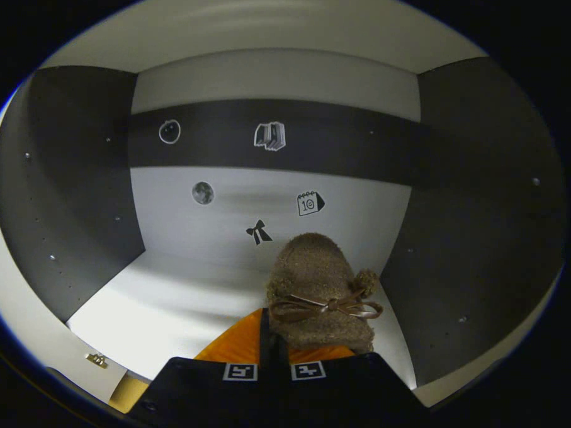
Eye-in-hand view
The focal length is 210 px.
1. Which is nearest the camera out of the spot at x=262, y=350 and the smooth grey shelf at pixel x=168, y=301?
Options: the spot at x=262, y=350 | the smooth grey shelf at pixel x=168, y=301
the spot at x=262, y=350
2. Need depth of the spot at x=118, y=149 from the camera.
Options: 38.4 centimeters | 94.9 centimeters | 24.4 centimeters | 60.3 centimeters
24.4 centimeters
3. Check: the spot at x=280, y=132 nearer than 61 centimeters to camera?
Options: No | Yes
Yes
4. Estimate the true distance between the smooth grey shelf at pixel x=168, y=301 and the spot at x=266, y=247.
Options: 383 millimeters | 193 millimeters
193 millimeters
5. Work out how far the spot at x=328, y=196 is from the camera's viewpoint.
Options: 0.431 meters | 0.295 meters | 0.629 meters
0.295 meters
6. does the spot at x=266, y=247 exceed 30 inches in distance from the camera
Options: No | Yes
No
